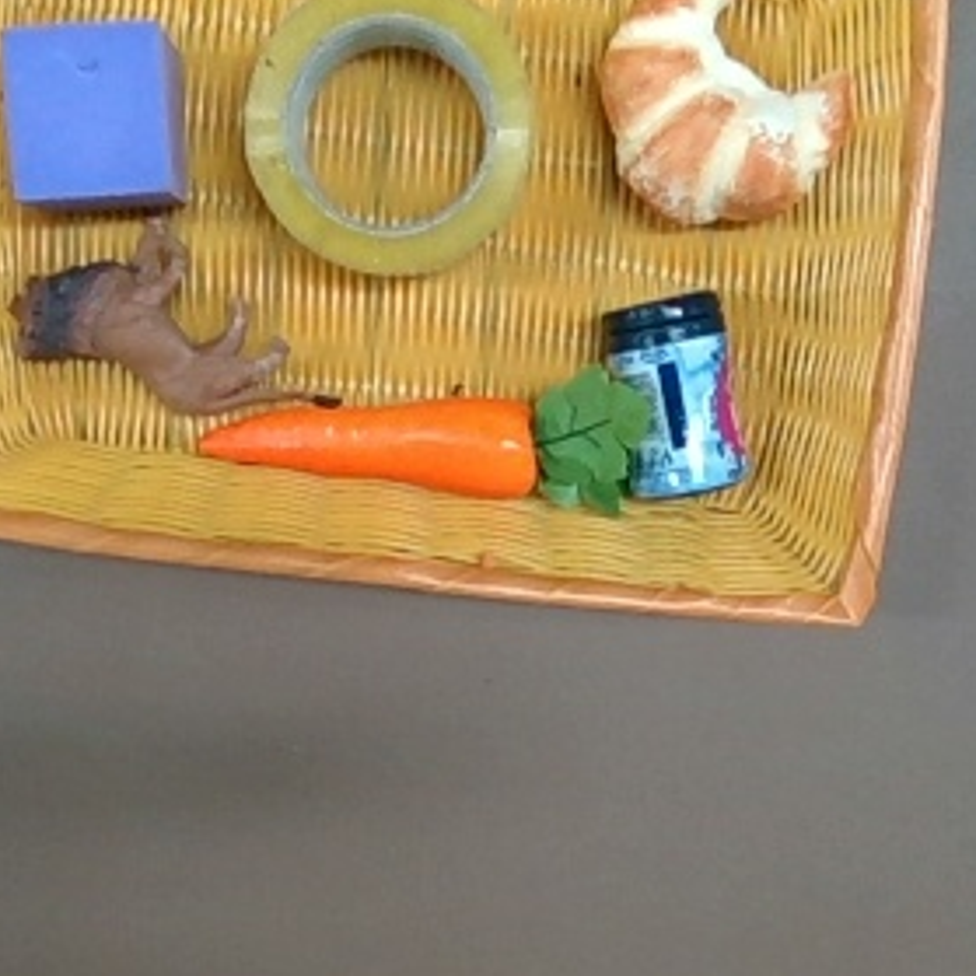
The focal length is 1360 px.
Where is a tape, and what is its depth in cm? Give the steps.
Pixel: (372, 15)
Edges: (246, 124), (529, 124)
Apparent size = 529 - 246 = 283 px
True size ≈ 10.9 cm
Depth = focal length · true size / apparent size = 1360 · 10.9 / 283 = 52.4 cm
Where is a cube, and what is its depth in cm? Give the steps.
Pixel: (92, 89)
Edges: (88, 21), (101, 206)
Apparent size = √((101 - 88)² + (206 - 21)²) = 185 px
True size ≈ 6.7 cm
Depth = focal length · true size / apparent size = 1360 · 6.7 / 185 = 49.3 cm
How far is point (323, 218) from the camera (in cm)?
52.7
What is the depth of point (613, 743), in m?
0.61
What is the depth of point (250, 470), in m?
0.58
